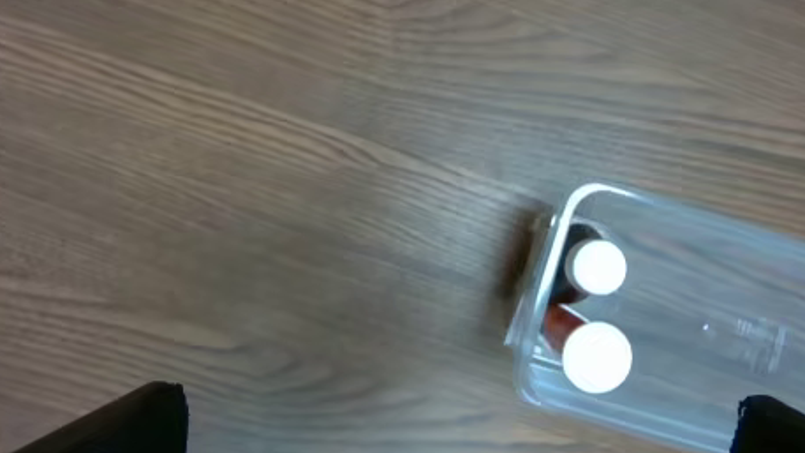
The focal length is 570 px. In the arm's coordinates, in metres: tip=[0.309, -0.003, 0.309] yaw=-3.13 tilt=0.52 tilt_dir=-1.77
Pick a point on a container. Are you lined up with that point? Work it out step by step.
Container: at (751, 314)
Spot straight below the gripper: (408, 282)
Gap right in the picture ≈ 0.262 m
Gap up in the picture ≈ -0.025 m
Picture right, in the arm's axes = (cos(yaw), sin(yaw)) = (cos(-3.13), sin(-3.13)) = (-1.000, -0.012)
Picture up, in the arm's axes = (-sin(yaw), cos(yaw)) = (0.012, -1.000)
Move = gap right × picture right + gap up × picture up = 0.262 × (-1.000, -0.012) + (-0.025) × (0.012, -1.000) = (-0.262, 0.022) m
New position = tip + move = (0.309, -0.003) + (-0.262, 0.022) = (0.047, 0.019) m
Length of the move = √((-0.262)² + 0.022²) = 0.263 m
Lined up (within 0.02 m)? 0.263 ≥ 0.02, so no
